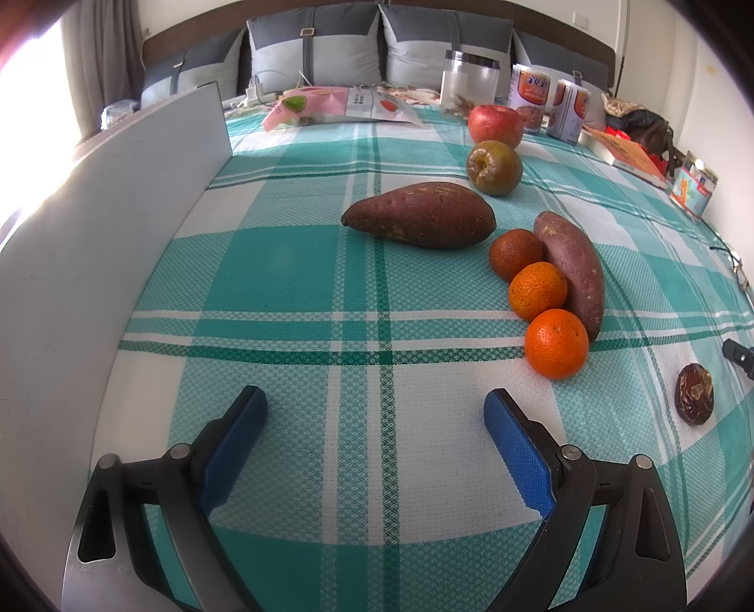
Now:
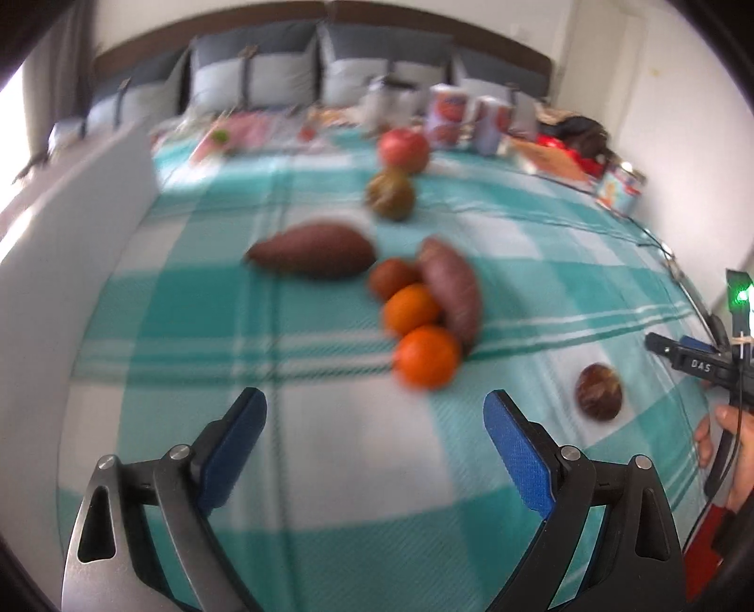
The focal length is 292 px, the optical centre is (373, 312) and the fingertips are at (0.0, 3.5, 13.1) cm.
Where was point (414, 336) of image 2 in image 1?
[547, 317]
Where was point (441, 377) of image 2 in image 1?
[575, 365]
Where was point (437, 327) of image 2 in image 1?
[565, 310]
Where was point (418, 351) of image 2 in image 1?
[552, 334]
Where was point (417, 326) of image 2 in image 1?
[547, 307]
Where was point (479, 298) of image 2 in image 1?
[602, 282]
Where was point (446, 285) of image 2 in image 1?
[573, 264]
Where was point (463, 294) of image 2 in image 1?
[589, 276]
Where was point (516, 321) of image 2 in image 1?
[625, 312]
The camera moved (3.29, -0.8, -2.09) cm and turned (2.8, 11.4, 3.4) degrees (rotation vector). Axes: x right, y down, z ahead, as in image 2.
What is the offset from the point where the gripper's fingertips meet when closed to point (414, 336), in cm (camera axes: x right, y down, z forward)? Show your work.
Match in image 1: (547, 317)
Lens distortion: too large to triangulate
Depth by eye ≈ 14.4 cm
Right of the camera = (x − centre x) × depth / focal length = (414 − 373) × 14.4 / 292 = 2.0 cm
Down from the camera = (y − centre y) × depth / focal length = (336 − 312) × 14.4 / 292 = 1.2 cm
Offset = (right, down, depth) − fingertips = (2.0, 1.2, 14.4) − (0.0, 3.5, 13.1) = (2.0, -2.3, 1.3) cm
Between the fingers? no
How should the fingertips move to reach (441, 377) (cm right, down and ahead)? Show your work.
Match in image 1: (575, 365)
Lens distortion: too large to triangulate
Depth by eye ≈ 13.8 cm
Right of the camera ≈ 3.4 cm
Down from the camera ≈ 3.2 cm
Offset = (right, down, depth) − fingertips = (3.4, 3.2, 13.8) − (0.0, 3.5, 13.1) = (3.4, -0.3, 0.7) cm
Between the fingers? maybe
